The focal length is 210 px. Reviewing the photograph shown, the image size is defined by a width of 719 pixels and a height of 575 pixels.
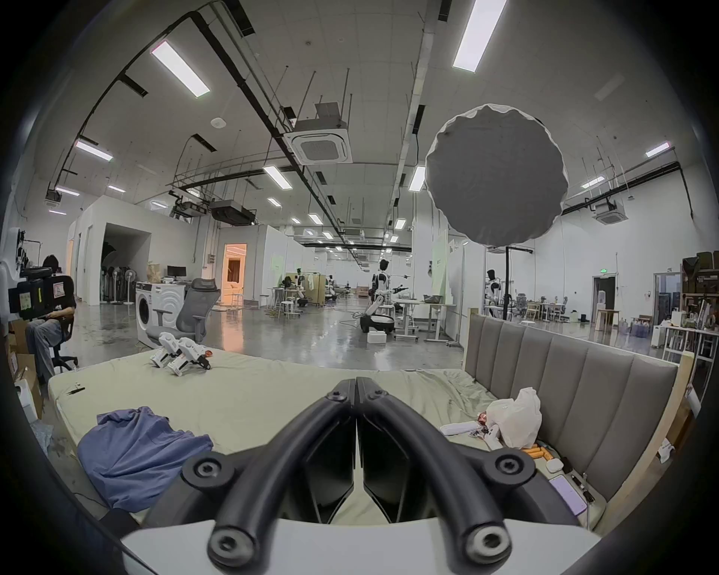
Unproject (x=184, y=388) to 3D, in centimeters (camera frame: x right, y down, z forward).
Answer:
(-75.5, 43.2, 64.5)

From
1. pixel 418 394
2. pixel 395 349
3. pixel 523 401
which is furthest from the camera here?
pixel 395 349

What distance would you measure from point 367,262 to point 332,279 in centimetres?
140.1

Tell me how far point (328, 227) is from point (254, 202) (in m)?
3.040

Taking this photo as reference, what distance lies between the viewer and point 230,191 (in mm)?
6379

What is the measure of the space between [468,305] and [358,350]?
1.845 metres

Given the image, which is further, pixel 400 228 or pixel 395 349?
pixel 400 228

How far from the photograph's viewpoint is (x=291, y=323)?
489.1 centimetres

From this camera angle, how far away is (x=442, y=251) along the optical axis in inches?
159.37

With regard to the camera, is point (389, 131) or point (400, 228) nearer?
point (389, 131)

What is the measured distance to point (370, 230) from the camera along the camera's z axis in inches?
306.84

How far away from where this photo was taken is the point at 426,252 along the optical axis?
5.926 metres

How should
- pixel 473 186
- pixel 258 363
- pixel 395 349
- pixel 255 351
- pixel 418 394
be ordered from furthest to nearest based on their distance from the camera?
pixel 395 349
pixel 255 351
pixel 258 363
pixel 473 186
pixel 418 394

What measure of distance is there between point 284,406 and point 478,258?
2882 millimetres

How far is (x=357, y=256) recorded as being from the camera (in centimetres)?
766.2

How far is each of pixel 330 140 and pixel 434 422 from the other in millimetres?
3717

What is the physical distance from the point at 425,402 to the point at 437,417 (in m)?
0.113

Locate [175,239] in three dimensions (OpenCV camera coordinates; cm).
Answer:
(-632.2, -168.1, 539.2)

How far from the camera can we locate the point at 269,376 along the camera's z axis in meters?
0.953

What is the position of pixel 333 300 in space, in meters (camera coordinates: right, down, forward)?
(-0.907, 0.435, 7.369)

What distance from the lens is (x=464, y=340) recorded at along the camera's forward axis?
3.088m

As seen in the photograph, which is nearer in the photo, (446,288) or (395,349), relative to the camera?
(395,349)

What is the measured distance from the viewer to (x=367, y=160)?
6.162 m
